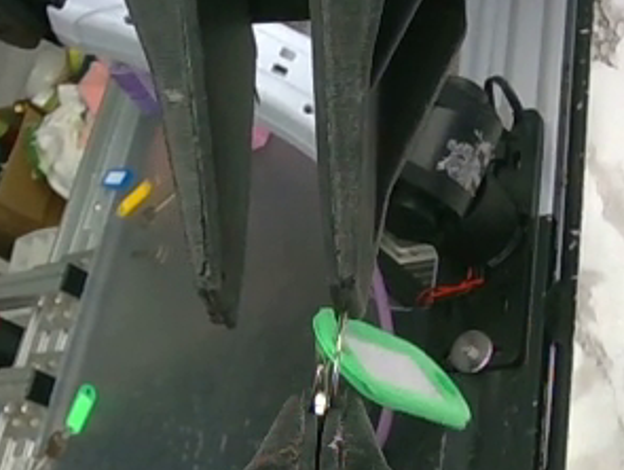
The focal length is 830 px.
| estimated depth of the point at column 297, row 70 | 47 centimeters. |
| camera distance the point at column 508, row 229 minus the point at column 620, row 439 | 9 centimeters. |
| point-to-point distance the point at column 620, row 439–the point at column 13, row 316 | 70 centimeters. |
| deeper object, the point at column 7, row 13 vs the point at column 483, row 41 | The point at column 483, row 41. |
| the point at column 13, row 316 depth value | 94 centimeters. |
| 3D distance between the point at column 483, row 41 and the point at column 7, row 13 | 38 centimeters. |
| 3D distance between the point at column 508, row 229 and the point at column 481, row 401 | 11 centimeters. |
